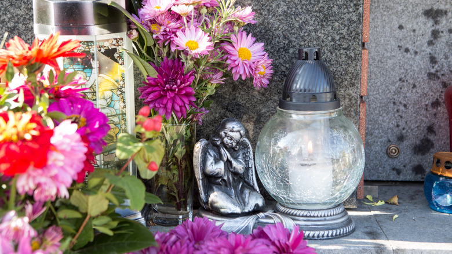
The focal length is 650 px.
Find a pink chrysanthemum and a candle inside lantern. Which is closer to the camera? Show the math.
Pink chrysanthemum: at (55, 166), depth ≈ 59.5 cm
Candle inside lantern: at (310, 177), depth ≈ 86.2 cm
Comparison: 59.5 < 86.2
Answer: pink chrysanthemum
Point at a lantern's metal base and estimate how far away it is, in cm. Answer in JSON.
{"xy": [288, 219], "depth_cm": 87.6}
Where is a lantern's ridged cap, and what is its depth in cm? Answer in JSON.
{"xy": [309, 84], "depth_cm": 85.0}
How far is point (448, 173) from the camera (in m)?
0.938
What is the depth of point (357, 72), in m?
0.965
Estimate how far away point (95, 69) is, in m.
0.830
